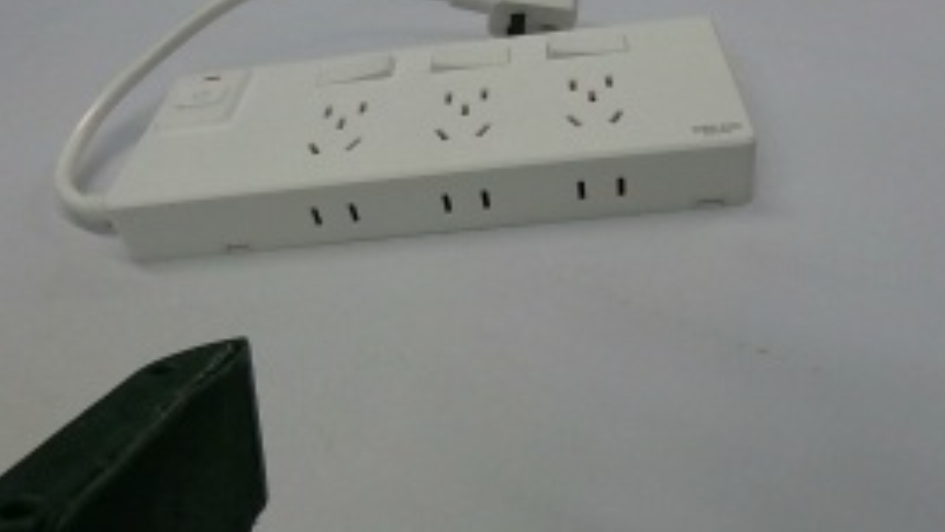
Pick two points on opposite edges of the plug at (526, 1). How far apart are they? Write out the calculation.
Real size ~ 3.4 cm
Edge pixels: (491, 1), (575, 1)
Size in pixels = 575 - 491 = 84 px
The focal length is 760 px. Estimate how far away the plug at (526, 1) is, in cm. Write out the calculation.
Distance from the camera = focal length * real size / size in pixels = 760 * 3.4 / 84 = 30.8 cm
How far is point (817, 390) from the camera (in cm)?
19.3
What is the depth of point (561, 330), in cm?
21.7
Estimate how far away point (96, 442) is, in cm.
6.7
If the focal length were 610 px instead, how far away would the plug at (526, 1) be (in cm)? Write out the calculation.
Distance from the camera = focal length * real size / size in pixels = 610 * 3.4 / 84 = 24.7 cm
